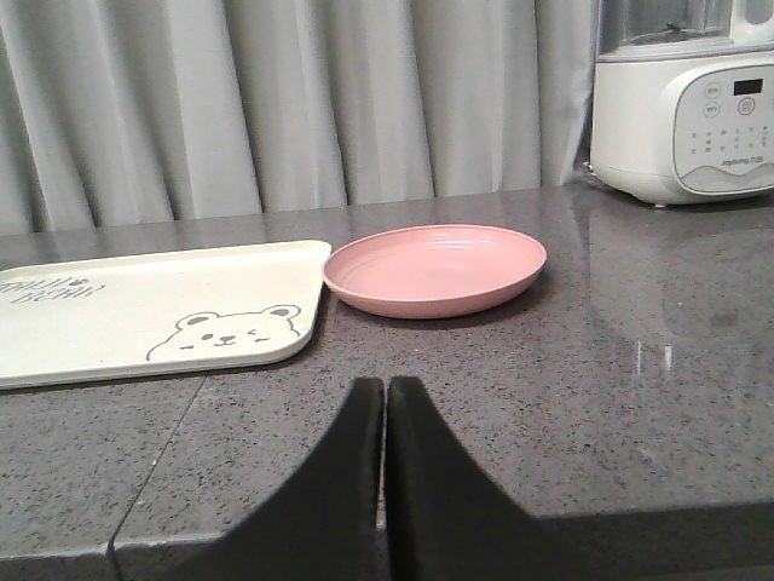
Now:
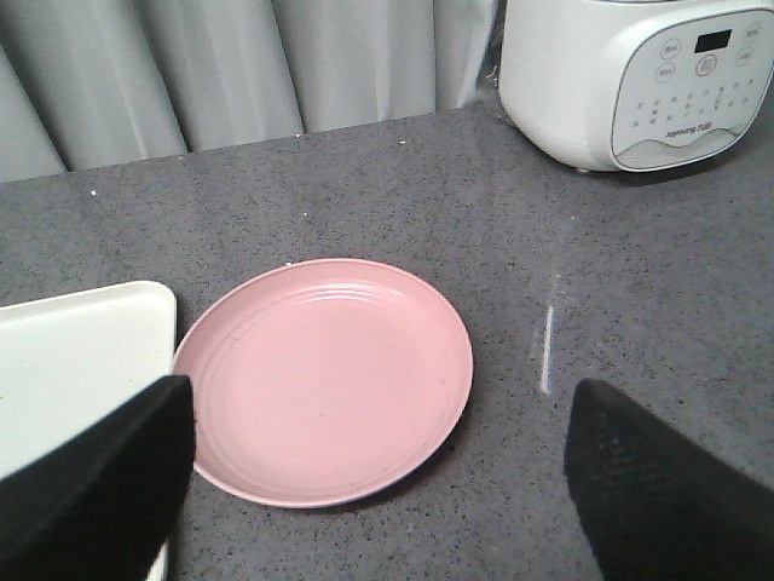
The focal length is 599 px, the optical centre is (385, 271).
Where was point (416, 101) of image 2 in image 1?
[524, 179]
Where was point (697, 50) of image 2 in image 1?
[735, 93]
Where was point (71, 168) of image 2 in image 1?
[266, 211]
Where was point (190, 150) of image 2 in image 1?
[349, 204]
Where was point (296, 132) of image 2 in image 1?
[429, 197]
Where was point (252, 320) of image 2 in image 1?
[383, 254]
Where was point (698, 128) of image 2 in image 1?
[751, 160]
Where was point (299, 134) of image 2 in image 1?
[430, 198]
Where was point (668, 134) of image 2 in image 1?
[724, 163]
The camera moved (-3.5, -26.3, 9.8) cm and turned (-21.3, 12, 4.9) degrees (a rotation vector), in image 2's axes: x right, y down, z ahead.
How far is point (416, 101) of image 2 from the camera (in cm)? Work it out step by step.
Match in image 1: (524, 179)
Lens distortion: small
With the camera's turn undone = (524, 179) rotated by (21.3, -12, -4.9) degrees = (386, -78)
Disparity in y = -78 - 101 = -179 px
Pixels from centre = -78 - 271 = -349 px
Depth = (focal length * move down - pixels from centre * move ahead) / disparity = (599 * (-26.3) - (-349) * 9.8) / (-179) = (-15753.7 - (-3420.2)) / (-179) = -12333.5 / (-179) = 68.9 cm
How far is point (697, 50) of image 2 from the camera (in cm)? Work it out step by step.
Match in image 1: (735, 93)
Lens distortion: small
With the camera's turn undone = (735, 93) rotated by (21.3, -12, -4.9) degrees = (607, -188)
Disparity in y = -188 - 50 = -238 px
Pixels from centre = -188 - 271 = -459 px
Depth = (focal length * move down - pixels from centre * move ahead) / disparity = (599 * (-26.3) - (-459) * 9.8) / (-238) = (-15753.7 - (-4498.2)) / (-238) = -11255.5 / (-238) = 47.3 cm
